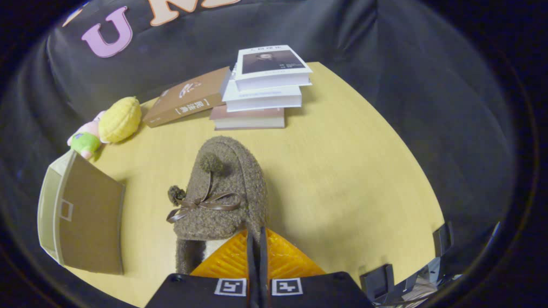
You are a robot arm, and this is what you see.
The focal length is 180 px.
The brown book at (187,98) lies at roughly 396 mm from the camera.
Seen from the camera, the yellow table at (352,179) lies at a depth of 304 mm.
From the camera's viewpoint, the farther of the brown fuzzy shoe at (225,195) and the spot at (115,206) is the spot at (115,206).
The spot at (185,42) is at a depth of 506 mm.
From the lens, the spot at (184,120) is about 428 mm away.
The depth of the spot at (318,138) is 365 mm.
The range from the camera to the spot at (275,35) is 558 mm.
